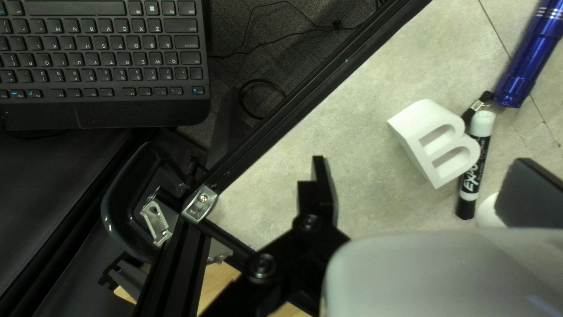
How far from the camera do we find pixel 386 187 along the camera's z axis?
1.057 ft

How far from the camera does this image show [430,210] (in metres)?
0.342

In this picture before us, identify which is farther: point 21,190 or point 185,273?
point 21,190

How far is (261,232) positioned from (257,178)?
0.067m

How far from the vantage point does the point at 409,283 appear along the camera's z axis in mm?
69

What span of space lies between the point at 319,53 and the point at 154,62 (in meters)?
0.890

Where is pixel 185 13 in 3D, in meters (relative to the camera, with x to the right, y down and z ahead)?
(-0.119, -0.179, 0.388)

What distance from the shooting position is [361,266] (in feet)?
0.243

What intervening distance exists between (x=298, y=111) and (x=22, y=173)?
53.9cm

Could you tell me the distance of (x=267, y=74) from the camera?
1219mm

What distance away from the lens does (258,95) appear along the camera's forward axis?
125.4 centimetres

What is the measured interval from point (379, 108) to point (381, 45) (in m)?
0.054

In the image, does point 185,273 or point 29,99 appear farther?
point 29,99

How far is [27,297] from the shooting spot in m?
0.488

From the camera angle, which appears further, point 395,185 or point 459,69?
point 395,185

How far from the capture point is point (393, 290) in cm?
6.8

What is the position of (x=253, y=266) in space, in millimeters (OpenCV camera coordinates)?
(-9, 33, 96)

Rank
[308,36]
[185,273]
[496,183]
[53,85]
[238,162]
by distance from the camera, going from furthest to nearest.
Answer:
[308,36]
[53,85]
[496,183]
[238,162]
[185,273]

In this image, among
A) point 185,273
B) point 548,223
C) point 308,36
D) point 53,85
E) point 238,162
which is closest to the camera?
point 548,223

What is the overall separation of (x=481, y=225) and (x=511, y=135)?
0.103 meters

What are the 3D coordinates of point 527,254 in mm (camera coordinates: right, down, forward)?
(59, 23, 75)

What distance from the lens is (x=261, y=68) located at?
1.207 meters

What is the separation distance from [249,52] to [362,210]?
3.220 feet
